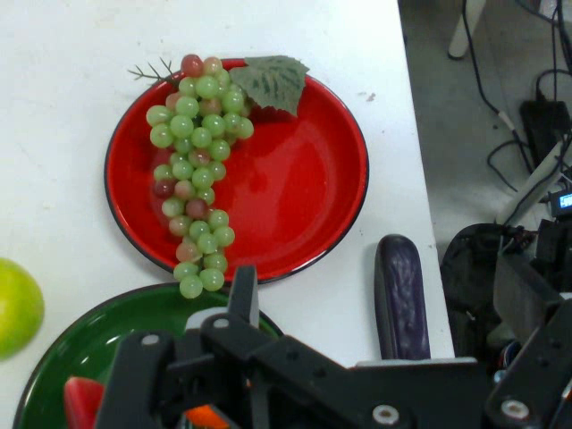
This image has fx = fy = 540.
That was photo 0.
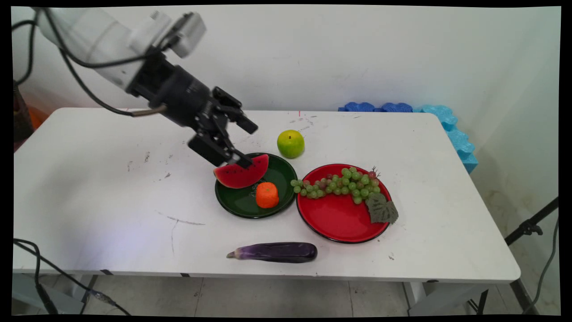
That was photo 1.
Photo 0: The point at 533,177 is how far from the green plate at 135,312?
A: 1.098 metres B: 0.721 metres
B
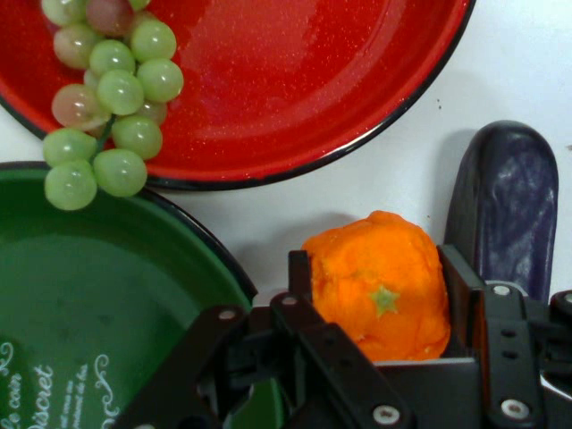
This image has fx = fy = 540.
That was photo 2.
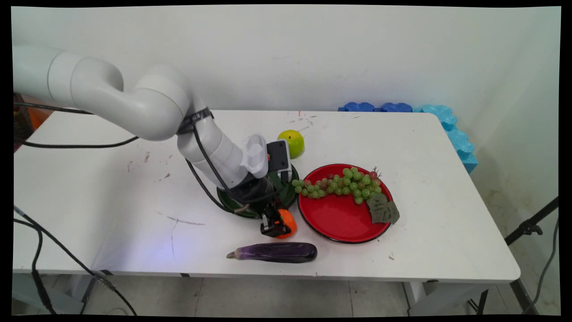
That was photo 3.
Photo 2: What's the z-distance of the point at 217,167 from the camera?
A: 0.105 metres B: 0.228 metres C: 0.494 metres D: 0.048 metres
B
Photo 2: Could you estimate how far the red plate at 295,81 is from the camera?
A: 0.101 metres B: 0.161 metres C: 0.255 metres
C
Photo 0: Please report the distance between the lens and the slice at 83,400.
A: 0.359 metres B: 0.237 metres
A
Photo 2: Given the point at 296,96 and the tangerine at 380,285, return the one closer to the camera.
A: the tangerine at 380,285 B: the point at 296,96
A
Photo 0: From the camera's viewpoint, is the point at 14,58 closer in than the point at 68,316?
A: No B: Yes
A
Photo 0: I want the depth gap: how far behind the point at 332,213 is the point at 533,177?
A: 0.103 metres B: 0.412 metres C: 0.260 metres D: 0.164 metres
B
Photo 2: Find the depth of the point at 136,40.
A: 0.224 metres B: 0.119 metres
A
